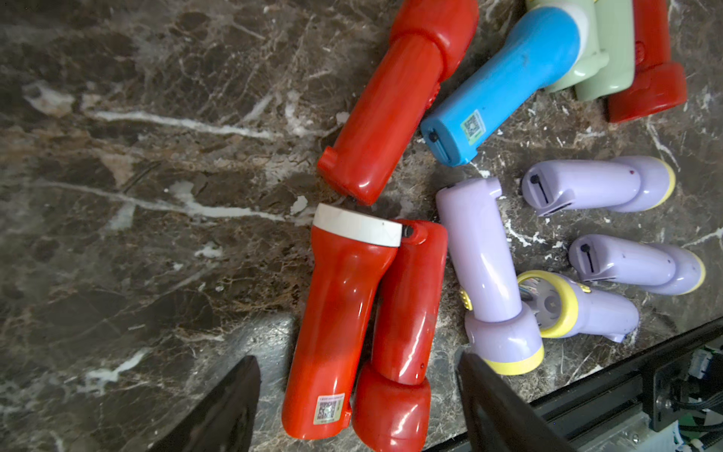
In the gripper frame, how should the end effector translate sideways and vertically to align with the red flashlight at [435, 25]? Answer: right 0.041 m, up 0.116 m
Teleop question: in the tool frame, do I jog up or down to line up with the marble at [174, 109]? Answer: up
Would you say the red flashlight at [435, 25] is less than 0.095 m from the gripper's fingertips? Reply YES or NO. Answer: NO
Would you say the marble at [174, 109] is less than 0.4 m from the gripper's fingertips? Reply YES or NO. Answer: YES
